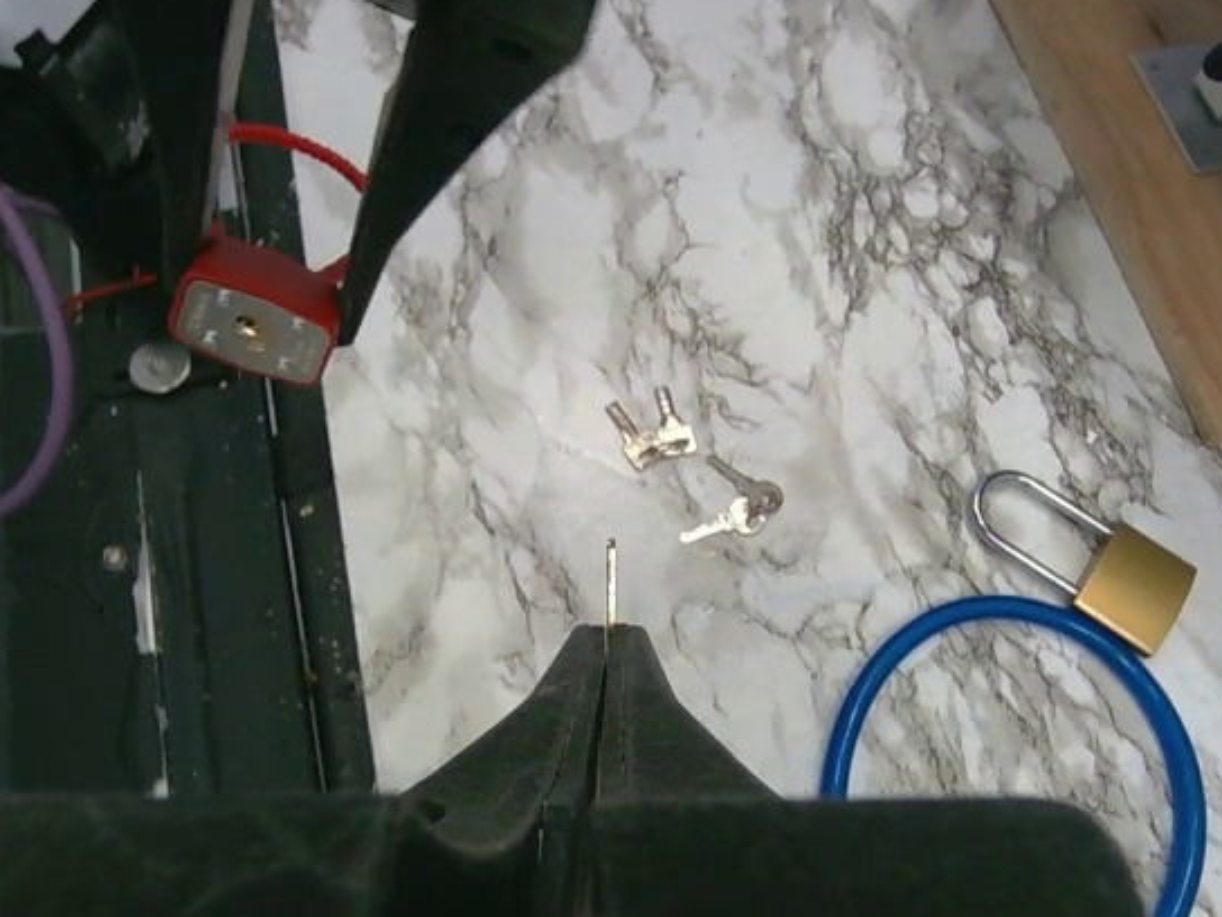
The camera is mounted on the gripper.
Q1. Where along the depth axis is the small red lock, counting from the camera in centimetres? Round it. Say it as you would aloud.
A1. Nineteen centimetres

Q2. Can you measure the small red lock at pixel (261, 311) to the small silver key at pixel (740, 518) in centimetres? Round it. Say it as you would aloud.
A2. Twenty-nine centimetres

Q3. Depth of the brass padlock from the viewer in centimetres? Round it. Say it as you would aloud.
A3. Forty-three centimetres

